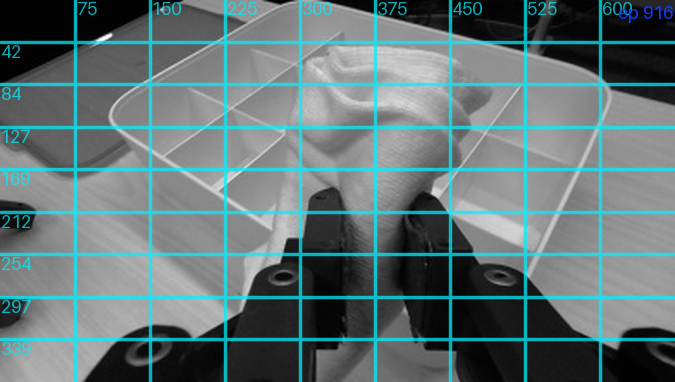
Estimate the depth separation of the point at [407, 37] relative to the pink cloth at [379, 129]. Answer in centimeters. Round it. 26 cm.
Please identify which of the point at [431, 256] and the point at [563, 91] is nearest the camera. The point at [431, 256].
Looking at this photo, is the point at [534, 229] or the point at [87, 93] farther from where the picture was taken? The point at [87, 93].
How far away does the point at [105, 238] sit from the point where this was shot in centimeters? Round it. 30 cm.
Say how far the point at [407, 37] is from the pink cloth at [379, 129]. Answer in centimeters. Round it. 29 cm.
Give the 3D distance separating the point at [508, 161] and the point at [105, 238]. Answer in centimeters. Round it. 32 cm.
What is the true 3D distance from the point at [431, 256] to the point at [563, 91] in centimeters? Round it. 28 cm.
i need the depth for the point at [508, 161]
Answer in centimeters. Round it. 27 cm.
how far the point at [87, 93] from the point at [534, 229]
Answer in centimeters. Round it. 49 cm.
